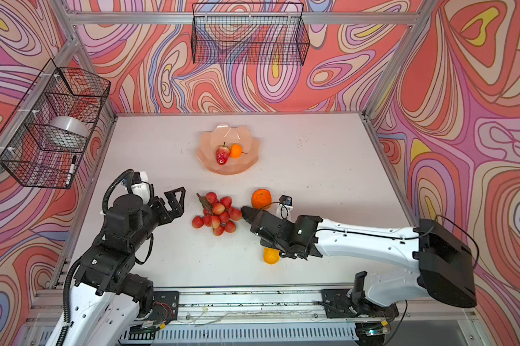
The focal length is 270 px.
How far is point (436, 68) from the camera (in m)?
0.87
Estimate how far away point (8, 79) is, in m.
0.69
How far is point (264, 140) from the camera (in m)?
1.11
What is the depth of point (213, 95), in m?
1.20
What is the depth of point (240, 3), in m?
0.92
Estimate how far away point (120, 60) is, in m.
1.06
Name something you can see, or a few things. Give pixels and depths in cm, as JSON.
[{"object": "silver tape roll", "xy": [67, 130], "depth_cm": 71.6}]
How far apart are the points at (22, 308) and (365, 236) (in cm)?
87.1
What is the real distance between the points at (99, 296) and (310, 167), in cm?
82.5
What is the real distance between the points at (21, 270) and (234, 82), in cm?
94.3
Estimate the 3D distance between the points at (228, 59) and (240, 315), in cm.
88.3
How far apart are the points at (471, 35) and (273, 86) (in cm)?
64.8
